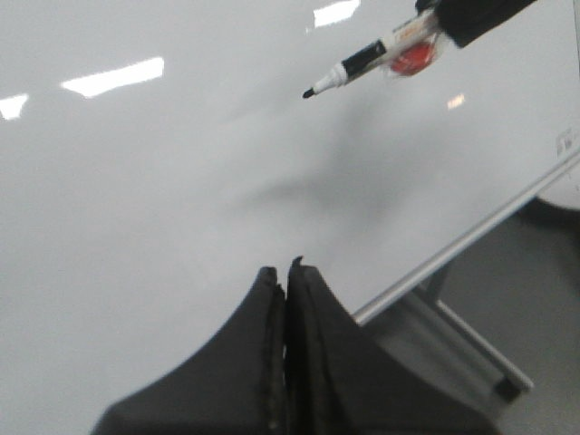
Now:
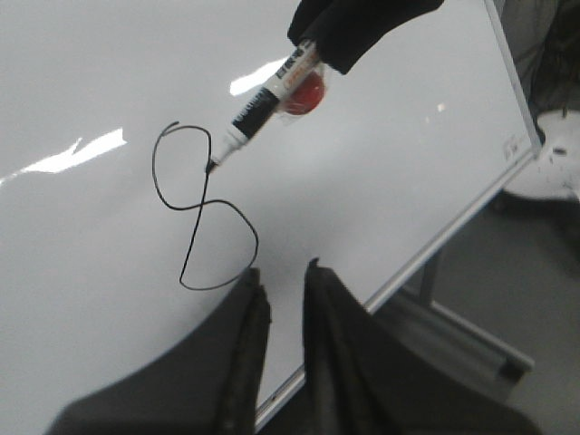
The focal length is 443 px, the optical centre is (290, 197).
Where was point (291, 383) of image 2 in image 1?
hidden
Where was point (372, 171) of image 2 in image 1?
[421, 144]
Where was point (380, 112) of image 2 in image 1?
[442, 81]
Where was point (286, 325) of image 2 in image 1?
hidden
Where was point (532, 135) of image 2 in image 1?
out of view
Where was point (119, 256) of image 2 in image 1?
[145, 187]
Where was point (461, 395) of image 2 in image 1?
on the gripper
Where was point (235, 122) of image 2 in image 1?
moved
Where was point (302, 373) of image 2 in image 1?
hidden
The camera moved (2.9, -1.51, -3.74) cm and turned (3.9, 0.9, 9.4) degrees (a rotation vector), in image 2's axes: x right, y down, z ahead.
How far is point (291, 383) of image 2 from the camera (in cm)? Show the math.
Same point in image 1: hidden, so can't triangulate
Depth ≈ 44.9 cm
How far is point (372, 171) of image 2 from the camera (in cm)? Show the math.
Same point in image 1: (421, 144)
Lens distortion: small
Corrected for the turn = (421, 144) rotated by (-3.9, -0.9, -9.4) degrees = (405, 155)
Shift in x = 405 - 372 = 33 px
Pixels from centre = 405 - 290 = 115 px
Depth = (focal length × move right - pixels from centre × move ahead) / shift = (443 × 2.9 - 115 × (-3.74)) / 33 = (1284.7 - (-430.1)) / 33 = 1714.8 / 33 = 52.0 cm
